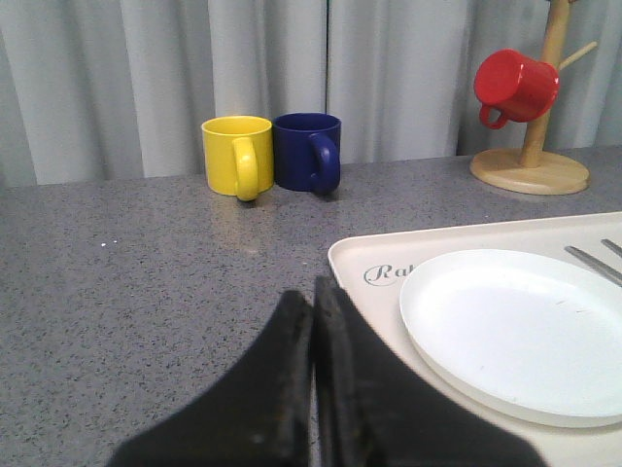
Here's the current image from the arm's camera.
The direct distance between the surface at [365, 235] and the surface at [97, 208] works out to 12.6 in.
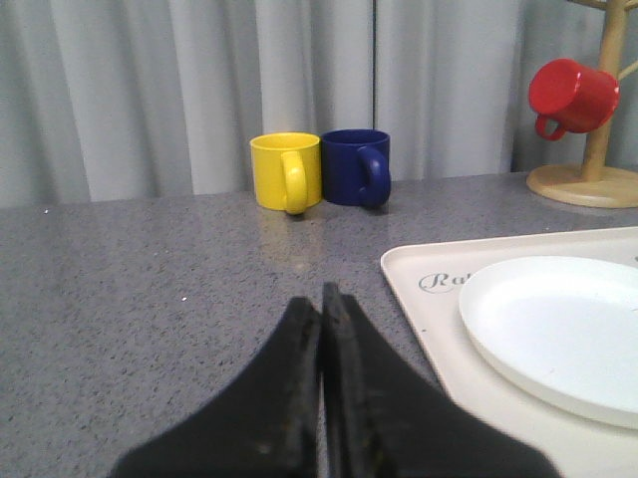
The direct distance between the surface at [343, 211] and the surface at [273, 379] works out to 20.6 in.
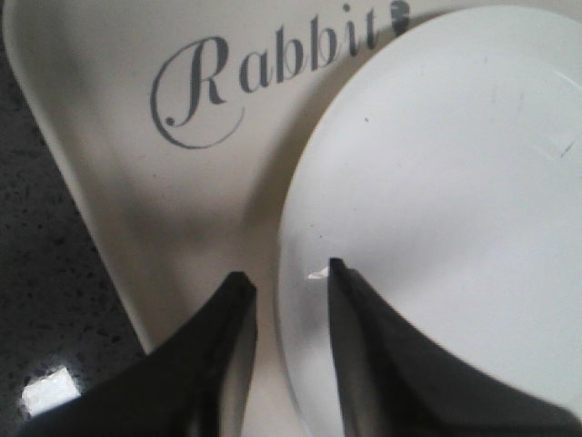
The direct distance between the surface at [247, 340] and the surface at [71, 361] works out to 2.3 in.
